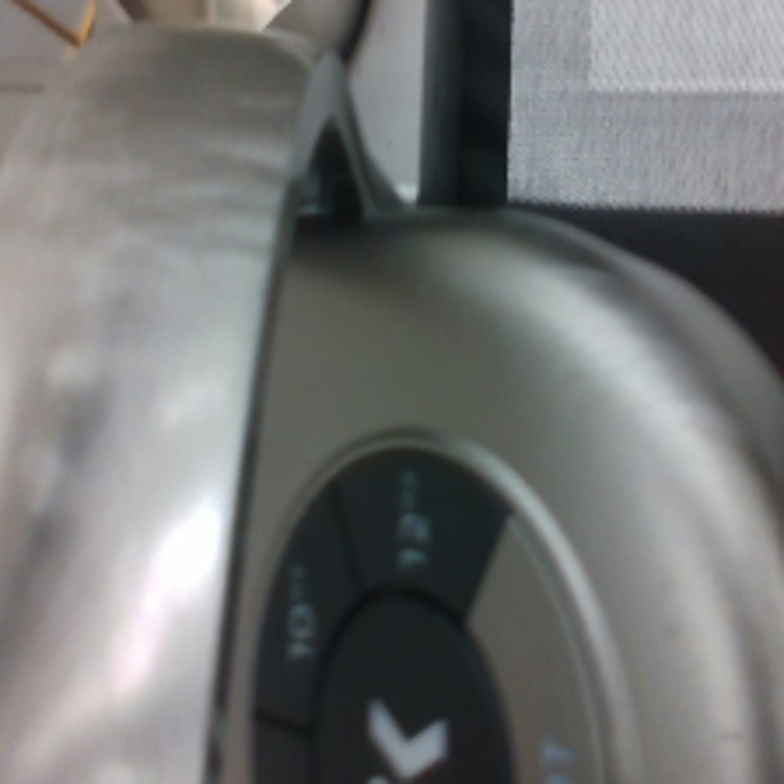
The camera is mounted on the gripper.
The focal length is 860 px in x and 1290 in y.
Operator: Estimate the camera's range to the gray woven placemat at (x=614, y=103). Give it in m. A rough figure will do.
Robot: 0.45
